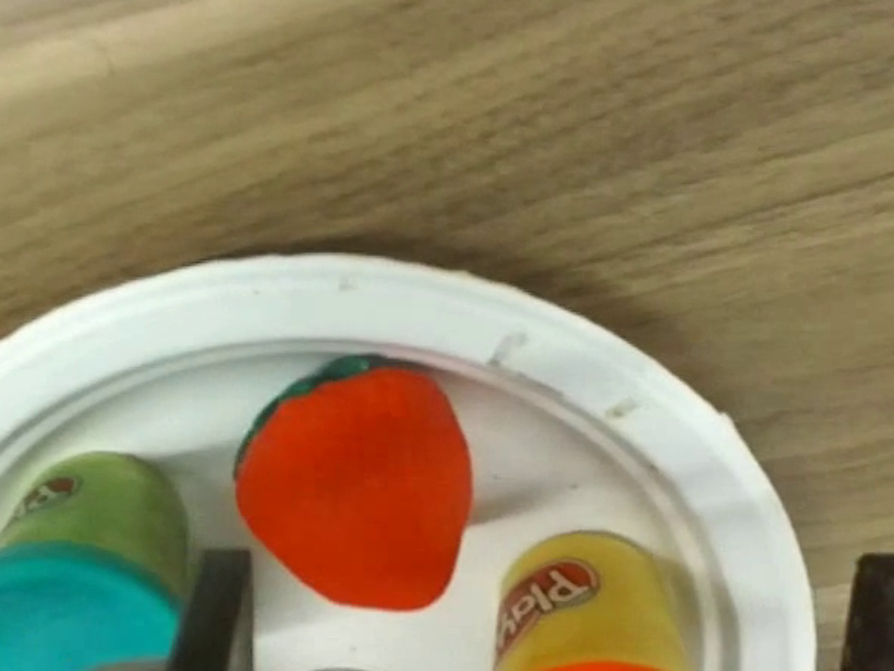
| the strawberry at (355, 483) width across | 4.5 centimetres |
| the teal-lidded tub at (35, 629) observed depth | 19.8 centimetres |
| the white plate at (324, 285) depth | 20.0 centimetres |
